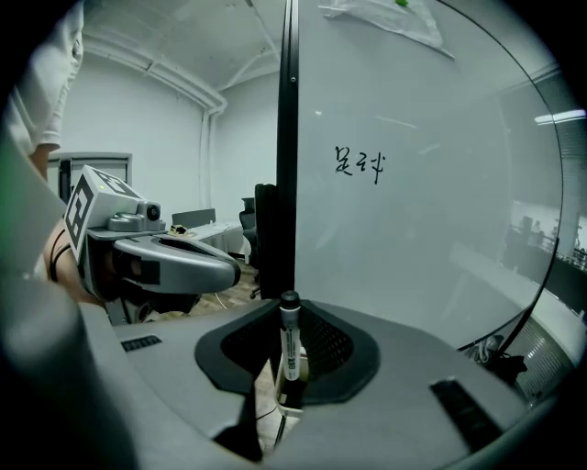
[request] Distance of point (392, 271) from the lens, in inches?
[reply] Around 5.2 in
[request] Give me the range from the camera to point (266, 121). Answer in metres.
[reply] Around 1.799 m
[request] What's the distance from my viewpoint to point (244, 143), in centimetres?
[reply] Around 194.3 cm
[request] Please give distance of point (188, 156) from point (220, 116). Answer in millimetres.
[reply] Around 991 mm
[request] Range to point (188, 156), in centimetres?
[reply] Around 166.9 cm
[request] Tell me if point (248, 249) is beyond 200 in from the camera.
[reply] No
